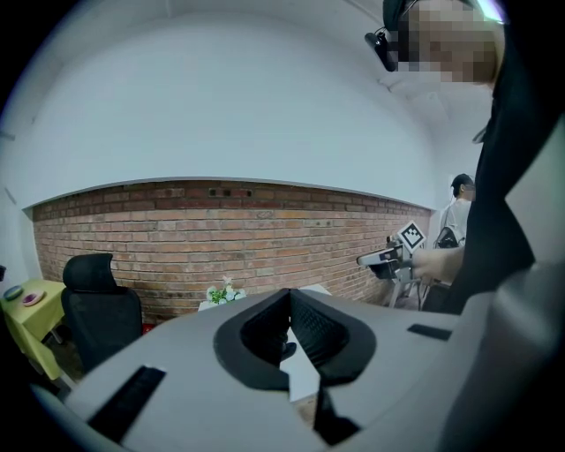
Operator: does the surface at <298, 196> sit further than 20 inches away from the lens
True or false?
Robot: true
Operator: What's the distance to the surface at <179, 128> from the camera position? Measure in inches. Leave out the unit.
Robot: 17
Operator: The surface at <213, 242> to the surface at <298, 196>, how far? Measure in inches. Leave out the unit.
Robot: 23
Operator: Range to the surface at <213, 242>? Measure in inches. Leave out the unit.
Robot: 27
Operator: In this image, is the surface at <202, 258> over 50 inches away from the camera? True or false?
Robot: false
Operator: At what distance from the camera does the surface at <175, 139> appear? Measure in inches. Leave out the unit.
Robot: 17
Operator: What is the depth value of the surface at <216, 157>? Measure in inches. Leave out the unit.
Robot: 20
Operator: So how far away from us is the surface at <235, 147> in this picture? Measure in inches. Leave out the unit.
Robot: 21
